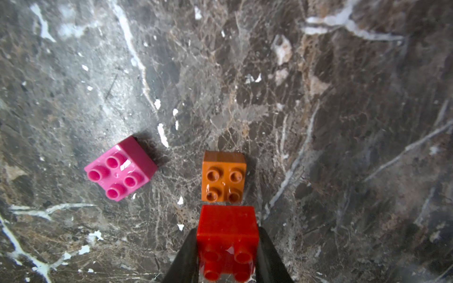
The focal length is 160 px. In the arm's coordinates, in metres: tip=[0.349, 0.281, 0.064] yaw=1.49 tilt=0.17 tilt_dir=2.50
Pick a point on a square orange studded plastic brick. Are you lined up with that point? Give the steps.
Square orange studded plastic brick: pixel (224, 176)
Spot straight below the gripper: (225, 235)
Offset right in the picture ≈ 0.001 m
Offset up in the picture ≈ 0.022 m
Picture right, in the arm's axes = (cos(yaw), sin(yaw)) = (cos(1.49), sin(1.49)) = (0.081, 0.997)
Picture up, in the arm's axes = (-sin(yaw), cos(yaw)) = (-0.997, 0.081)
Move = offset right · picture right + offset up · picture up = 0.001 · (0.081, 0.997) + 0.022 · (-0.997, 0.081) = (-0.022, 0.003) m
New position = tip + move = (0.349, 0.281) + (-0.022, 0.003) = (0.327, 0.284) m
Distance to move = √((-0.022)² + 0.003²) = 0.022 m
Lined up (within 0.02 m)? 0.022 ≥ 0.02, so no
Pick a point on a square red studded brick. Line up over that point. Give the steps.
Square red studded brick: pixel (226, 220)
Spot straight below the gripper: (225, 235)
Offset right in the picture ≈ 0.001 m
Offset up in the picture ≈ 0.014 m
Picture right, in the arm's axes = (cos(yaw), sin(yaw)) = (cos(1.49), sin(1.49)) = (0.081, 0.997)
Picture up, in the arm's axes = (-sin(yaw), cos(yaw)) = (-0.997, 0.081)
Move = offset right · picture right + offset up · picture up = 0.001 · (0.081, 0.997) + 0.014 · (-0.997, 0.081) = (-0.014, 0.002) m
New position = tip + move = (0.349, 0.281) + (-0.014, 0.002) = (0.335, 0.283) m
Distance to move = √((-0.014)² + 0.002²) = 0.014 m
Lined up already (within 0.02 m)? 0.014 < 0.02, so yes
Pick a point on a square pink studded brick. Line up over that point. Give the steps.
Square pink studded brick: pixel (119, 169)
Spot straight below the gripper: (225, 235)
Offset right in the picture ≈ -0.071 m
Offset up in the picture ≈ 0.028 m
Picture right, in the arm's axes = (cos(yaw), sin(yaw)) = (cos(1.49), sin(1.49)) = (0.081, 0.997)
Picture up, in the arm's axes = (-sin(yaw), cos(yaw)) = (-0.997, 0.081)
Move = offset right · picture right + offset up · picture up = -0.071 · (0.081, 0.997) + 0.028 · (-0.997, 0.081) = (-0.034, -0.069) m
New position = tip + move = (0.349, 0.281) + (-0.034, -0.069) = (0.315, 0.212) m
Distance to move = √((-0.034)² + (-0.069)²) = 0.077 m
Lined up already (within 0.02 m)? 0.077 ≥ 0.02, so no
